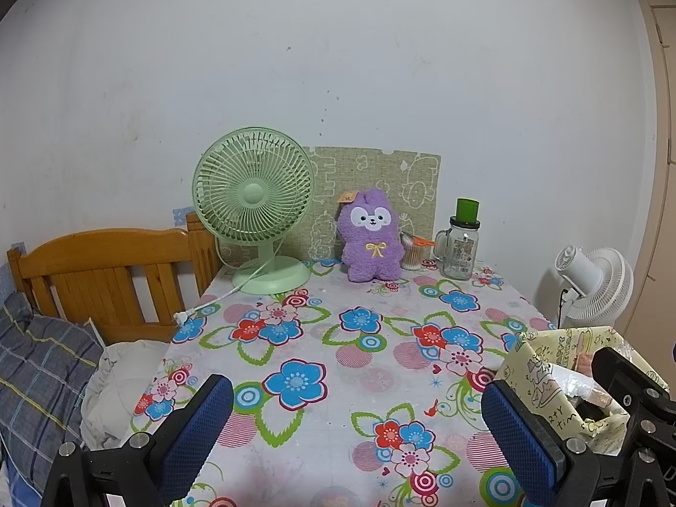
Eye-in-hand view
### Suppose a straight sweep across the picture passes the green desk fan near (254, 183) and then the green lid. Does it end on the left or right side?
Right

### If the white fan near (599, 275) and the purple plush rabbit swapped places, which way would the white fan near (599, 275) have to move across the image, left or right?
Left

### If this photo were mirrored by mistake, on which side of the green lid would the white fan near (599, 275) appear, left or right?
Left

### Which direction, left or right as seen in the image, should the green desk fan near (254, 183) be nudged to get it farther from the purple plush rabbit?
Left

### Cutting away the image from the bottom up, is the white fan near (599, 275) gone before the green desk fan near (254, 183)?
Yes

